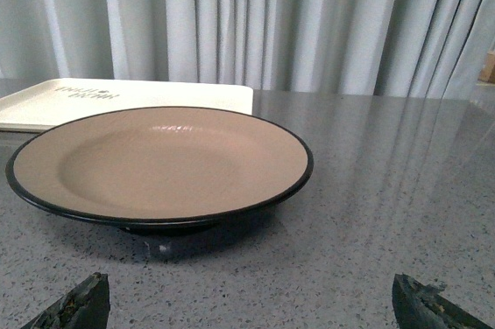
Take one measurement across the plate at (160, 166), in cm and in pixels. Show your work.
True size ≈ 20.5 cm
Opposite edges: (6, 173), (312, 162)
Apparent size = √((312 - 6)² + (173 - 162)²) = 306 px
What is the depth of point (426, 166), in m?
0.373
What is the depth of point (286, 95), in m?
0.642
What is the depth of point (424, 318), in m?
0.085
